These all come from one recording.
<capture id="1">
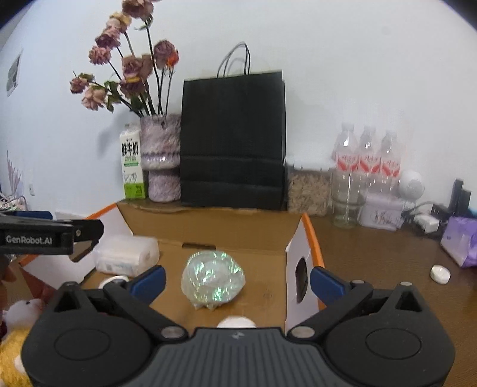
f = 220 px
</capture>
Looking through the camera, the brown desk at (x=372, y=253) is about 33.8 cm away.
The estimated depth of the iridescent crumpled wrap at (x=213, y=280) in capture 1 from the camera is 21.0 cm.
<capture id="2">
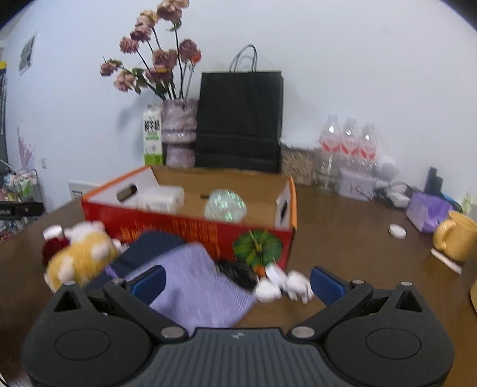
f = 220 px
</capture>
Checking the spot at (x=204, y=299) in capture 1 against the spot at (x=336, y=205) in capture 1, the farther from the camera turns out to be the spot at (x=336, y=205) in capture 1.
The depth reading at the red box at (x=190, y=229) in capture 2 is 27.1 cm.
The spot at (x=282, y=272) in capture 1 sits 29.9 cm from the camera.
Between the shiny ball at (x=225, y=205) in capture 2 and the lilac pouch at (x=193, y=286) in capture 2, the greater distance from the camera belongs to the shiny ball.
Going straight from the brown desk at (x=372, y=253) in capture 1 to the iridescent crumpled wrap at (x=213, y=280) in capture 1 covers 29.0 cm.
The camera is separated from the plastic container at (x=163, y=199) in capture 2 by 40.1 cm.
